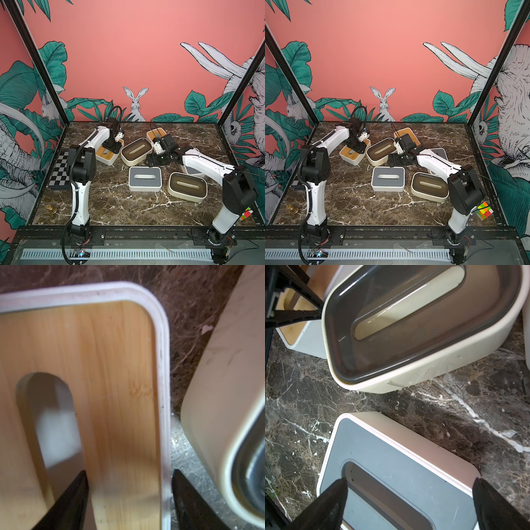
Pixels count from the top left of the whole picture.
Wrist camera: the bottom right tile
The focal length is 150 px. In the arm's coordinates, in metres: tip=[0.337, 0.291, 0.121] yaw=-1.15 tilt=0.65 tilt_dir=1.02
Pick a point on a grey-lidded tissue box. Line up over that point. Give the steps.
Grey-lidded tissue box: at (382, 439)
Spot straight below the gripper: (429, 462)
Error right in the picture ≈ -0.050 m
Error up in the picture ≈ 0.017 m
Picture right, in the arm's axes = (cos(yaw), sin(yaw)) = (cos(-1.15), sin(-1.15)) = (0.408, -0.913)
Picture up, in the arm's axes = (-sin(yaw), cos(yaw)) = (0.913, 0.408)
Move = error right · picture right + error up · picture up = -0.050 · (0.408, -0.913) + 0.017 · (0.913, 0.408) = (-0.005, 0.053) m
New position = tip + move = (0.337, 0.291) + (-0.005, 0.053) = (0.332, 0.344) m
Length of the move = √((-0.005)² + 0.053²) = 0.053 m
Lined up before moving (within 0.02 m)? 0.053 ≥ 0.02, so no
